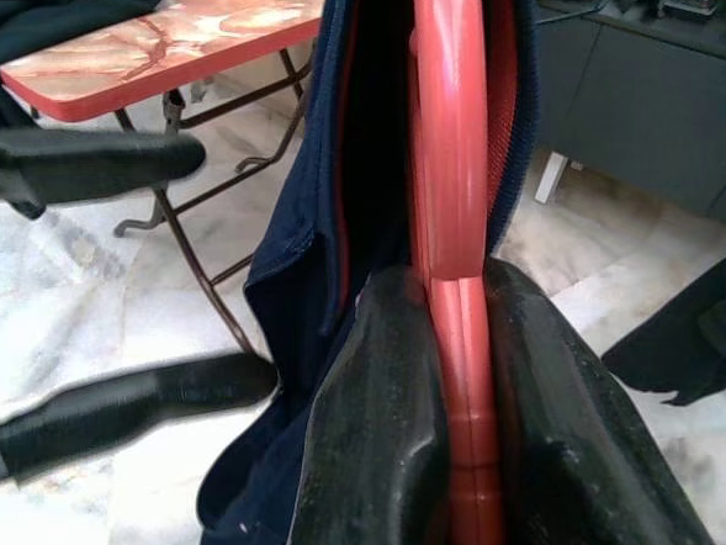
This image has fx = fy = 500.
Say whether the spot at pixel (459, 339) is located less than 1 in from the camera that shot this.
nope
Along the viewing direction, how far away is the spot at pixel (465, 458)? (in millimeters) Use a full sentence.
In camera coordinates, the spot at pixel (465, 458) has a depth of 65 mm.
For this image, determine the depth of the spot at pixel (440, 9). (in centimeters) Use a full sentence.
The distance between the lens and the spot at pixel (440, 9) is 6 cm.
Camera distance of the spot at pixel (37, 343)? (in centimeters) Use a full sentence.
In camera coordinates, the spot at pixel (37, 343) has a depth of 103 cm.
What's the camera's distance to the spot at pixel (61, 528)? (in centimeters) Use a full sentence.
The spot at pixel (61, 528) has a depth from the camera of 80 cm.
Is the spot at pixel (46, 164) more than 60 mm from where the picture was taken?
yep
